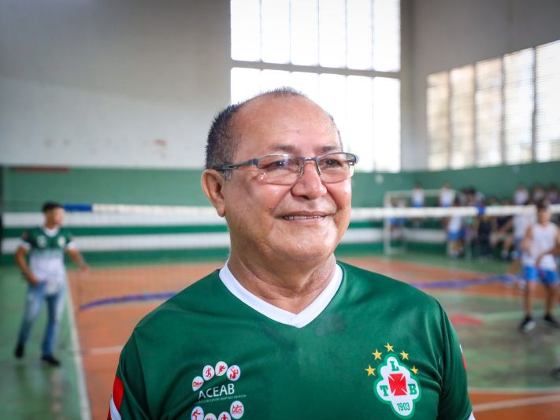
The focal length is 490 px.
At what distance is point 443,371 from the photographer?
123 cm

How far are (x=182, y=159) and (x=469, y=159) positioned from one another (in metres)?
5.69

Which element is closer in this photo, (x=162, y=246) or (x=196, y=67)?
(x=196, y=67)

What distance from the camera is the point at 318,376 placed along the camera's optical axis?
1099 millimetres

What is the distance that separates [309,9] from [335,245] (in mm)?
675

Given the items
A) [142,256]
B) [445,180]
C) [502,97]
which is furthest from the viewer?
[142,256]

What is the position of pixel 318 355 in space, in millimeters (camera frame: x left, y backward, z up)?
(-88, -1120, -334)

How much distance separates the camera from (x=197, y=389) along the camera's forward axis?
1079 millimetres

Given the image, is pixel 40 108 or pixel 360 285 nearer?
pixel 360 285

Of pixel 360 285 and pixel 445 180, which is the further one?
pixel 445 180

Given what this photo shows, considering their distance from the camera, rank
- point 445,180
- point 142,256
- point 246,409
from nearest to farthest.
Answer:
point 246,409
point 445,180
point 142,256

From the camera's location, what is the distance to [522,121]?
3.95 feet

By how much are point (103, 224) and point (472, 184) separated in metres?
11.2

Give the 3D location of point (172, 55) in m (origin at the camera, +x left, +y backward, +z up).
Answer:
(0.53, -2.40, 0.76)

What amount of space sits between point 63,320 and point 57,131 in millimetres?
3021

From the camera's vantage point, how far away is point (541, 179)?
5.10ft

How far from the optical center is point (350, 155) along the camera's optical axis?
1.13 meters

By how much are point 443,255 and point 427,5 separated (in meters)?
13.2

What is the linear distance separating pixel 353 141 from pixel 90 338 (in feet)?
16.8

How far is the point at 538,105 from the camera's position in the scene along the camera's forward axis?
3.86 ft

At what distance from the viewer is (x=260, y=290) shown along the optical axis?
120 cm

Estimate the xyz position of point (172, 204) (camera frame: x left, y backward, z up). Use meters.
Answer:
(2.87, -13.02, 0.15)

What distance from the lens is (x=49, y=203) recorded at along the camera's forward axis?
493 cm
